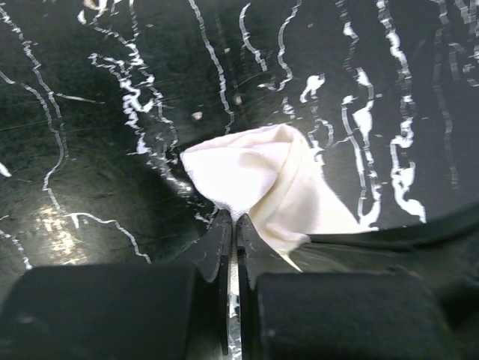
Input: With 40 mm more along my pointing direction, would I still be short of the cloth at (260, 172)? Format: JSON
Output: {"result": false}
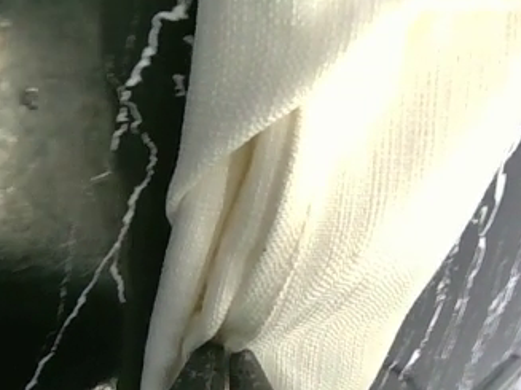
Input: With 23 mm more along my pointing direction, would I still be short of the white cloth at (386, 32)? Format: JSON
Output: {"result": true}
